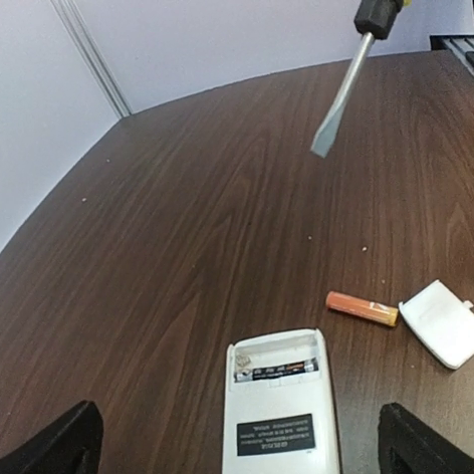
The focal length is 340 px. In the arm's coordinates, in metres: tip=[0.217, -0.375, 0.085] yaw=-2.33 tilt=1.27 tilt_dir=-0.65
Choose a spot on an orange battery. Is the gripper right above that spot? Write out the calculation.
Orange battery: pixel (375, 311)
Spot straight below the gripper: (284, 459)
Gap right in the image ≈ 0.056 m
Gap up in the image ≈ 0.073 m
Image right, in the arm's axes = (cos(yaw), sin(yaw)) = (cos(-2.33), sin(-2.33)) = (-0.688, -0.725)
Image up, in the arm's axes = (-sin(yaw), cos(yaw)) = (0.725, -0.688)
Move = gap right * image right + gap up * image up = 0.056 * (-0.688, -0.725) + 0.073 * (0.725, -0.688) = (0.014, -0.091) m
Goal = tip + move = (0.217, -0.375) + (0.014, -0.091) = (0.231, -0.466) m
Length of the move = sqrt(0.014^2 + (-0.091)^2) = 0.092 m
Lined up (within 0.02 m)? 0.092 >= 0.02, so no
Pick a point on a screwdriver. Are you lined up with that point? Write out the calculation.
Screwdriver: pixel (375, 17)
Spot straight below the gripper: (284, 459)
Gap right in the image ≈ 0.078 m
Gap up in the image ≈ 0.084 m
Image right, in the arm's axes = (cos(yaw), sin(yaw)) = (cos(-2.33), sin(-2.33)) = (-0.688, -0.725)
Image up, in the arm's axes = (-sin(yaw), cos(yaw)) = (0.725, -0.688)
Move = gap right * image right + gap up * image up = 0.078 * (-0.688, -0.725) + 0.084 * (0.725, -0.688) = (0.007, -0.114) m
Goal = tip + move = (0.217, -0.375) + (0.007, -0.114) = (0.224, -0.489) m
Length of the move = sqrt(0.007^2 + (-0.114)^2) = 0.114 m
Lined up (within 0.02 m)? 0.114 >= 0.02, so no
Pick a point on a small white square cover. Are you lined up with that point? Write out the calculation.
Small white square cover: pixel (444, 323)
Spot straight below the gripper: (284, 459)
Gap right in the image ≈ 0.093 m
Gap up in the image ≈ 0.057 m
Image right, in the arm's axes = (cos(yaw), sin(yaw)) = (cos(-2.33), sin(-2.33)) = (-0.688, -0.725)
Image up, in the arm's axes = (-sin(yaw), cos(yaw)) = (0.725, -0.688)
Move = gap right * image right + gap up * image up = 0.093 * (-0.688, -0.725) + 0.057 * (0.725, -0.688) = (-0.023, -0.107) m
Goal = tip + move = (0.217, -0.375) + (-0.023, -0.107) = (0.194, -0.482) m
Length of the move = sqrt((-0.023)^2 + (-0.107)^2) = 0.109 m
Lined up (within 0.02 m)? 0.109 >= 0.02, so no
